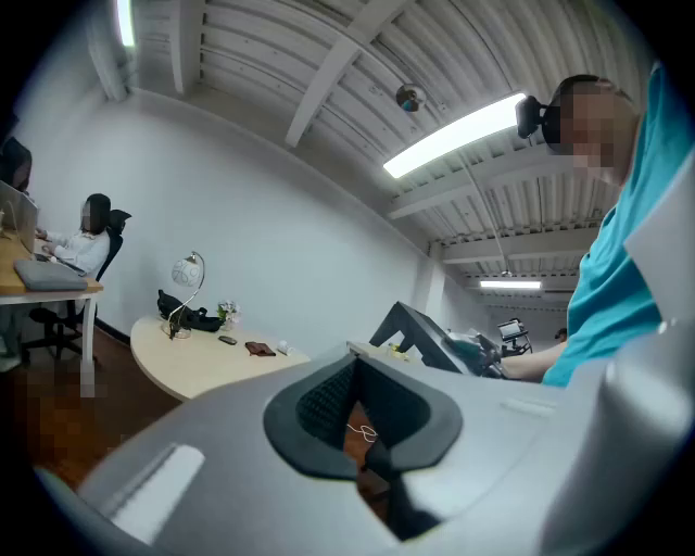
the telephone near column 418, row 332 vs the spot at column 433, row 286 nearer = the telephone near column 418, row 332
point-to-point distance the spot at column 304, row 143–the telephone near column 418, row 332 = 2.27m
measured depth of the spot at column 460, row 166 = 1.43m
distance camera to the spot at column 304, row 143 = 1.62m
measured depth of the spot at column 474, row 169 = 1.28m
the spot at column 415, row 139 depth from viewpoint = 1.33m
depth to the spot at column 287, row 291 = 1.68m
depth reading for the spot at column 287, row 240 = 1.67m
